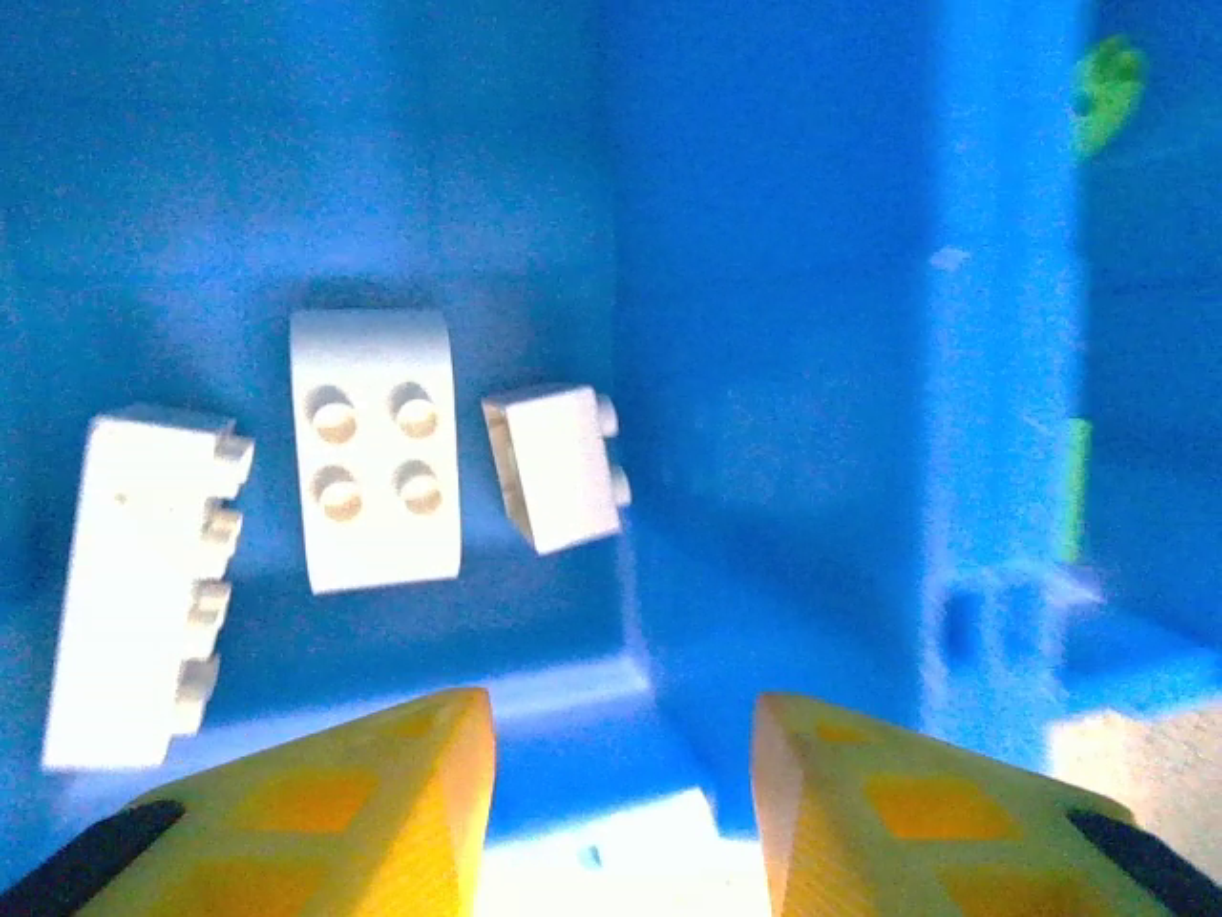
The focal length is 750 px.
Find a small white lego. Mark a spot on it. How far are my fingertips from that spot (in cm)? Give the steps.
Where the fingertips would meet: at (621, 730), depth: about 9.3 cm
Small white lego: at (562, 488), depth: about 15.6 cm
Ahead = object depth - fingertip depth = 15.6 - 9.3 = 6.3 cm
Right of the fingertips: about -1.1 cm
Down from the fingertips: about -2.8 cm
Distance = sqrt(ahead^2 + right^2 + down^2) = sqrt(6.3^2 + (-1.1)^2 + (-2.8)^2) = 7.0 cm
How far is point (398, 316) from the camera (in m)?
0.16
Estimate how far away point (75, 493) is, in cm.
15.5
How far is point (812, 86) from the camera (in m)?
0.10
